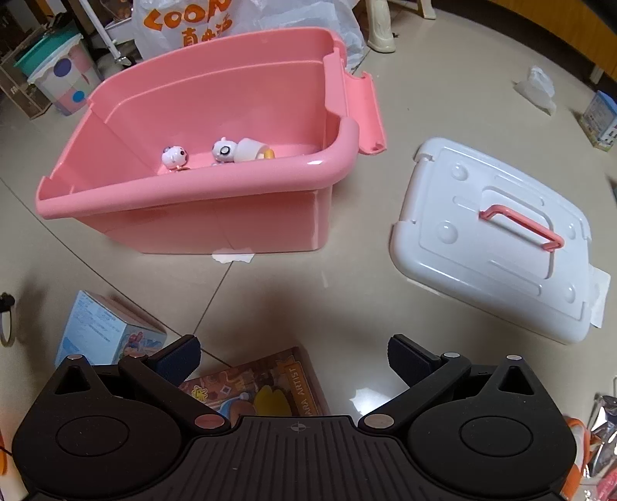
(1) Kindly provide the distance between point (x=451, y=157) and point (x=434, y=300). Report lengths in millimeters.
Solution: Approx. 180 mm.
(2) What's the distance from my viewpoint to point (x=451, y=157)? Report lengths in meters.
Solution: Approx. 0.296 m.
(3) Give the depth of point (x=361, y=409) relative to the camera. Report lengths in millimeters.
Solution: Approx. 243 mm.
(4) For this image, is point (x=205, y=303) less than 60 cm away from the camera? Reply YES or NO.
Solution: YES.
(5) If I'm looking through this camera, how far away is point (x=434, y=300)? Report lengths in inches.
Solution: Approx. 10.4 in.
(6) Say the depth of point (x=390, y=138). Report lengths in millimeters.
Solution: Approx. 338 mm.
